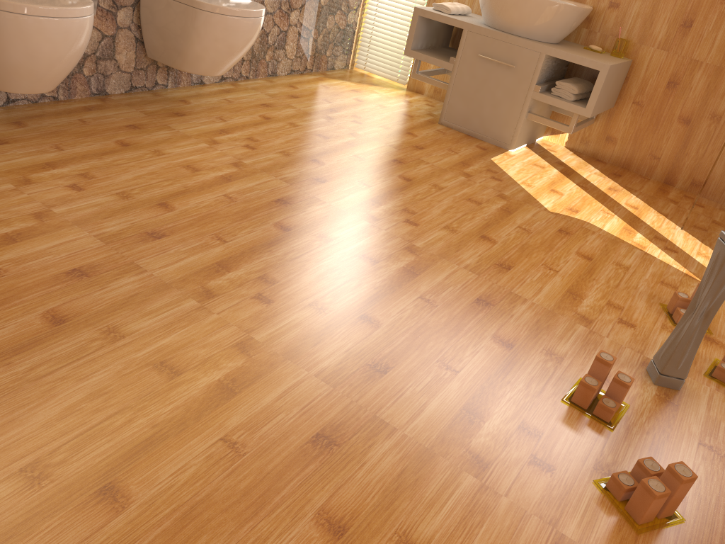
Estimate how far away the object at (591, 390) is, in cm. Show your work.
Endpoints: (616, 357), (580, 410)
Physical size ≈ 16.5 cm
Size in pixels = √((616 − 580)² + (410 − 357)²) = 64 px
Focal length ≈ 630 px
Depth = focal length × physical size / size in pixels = 630 × 16.5 / 64 = 162.4 cm
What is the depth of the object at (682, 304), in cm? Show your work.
Endpoints: (694, 289), (712, 334)
Physical size ≈ 16.5 cm
Size in pixels = √((712 − 694)² + (334 − 289)²) = 48 px
Depth = focal length × physical size / size in pixels = 630 × 16.5 / 48 = 216.6 cm
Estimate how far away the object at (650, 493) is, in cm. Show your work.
Endpoints: (593, 480), (695, 480)
Physical size ≈ 21.7 cm
Size in pixels = 695 − 593 = 102 px
Depth = focal length × physical size / size in pixels = 630 × 21.7 / 102 = 134.0 cm
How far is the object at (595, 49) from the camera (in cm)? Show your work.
Endpoints: (584, 46), (605, 52)
Physical size ≈ 11.8 cm
Size in pixels = √((605 − 584)² + (52 − 46)²) = 22 px
Depth = focal length × physical size / size in pixels = 630 × 11.8 / 22 = 337.9 cm
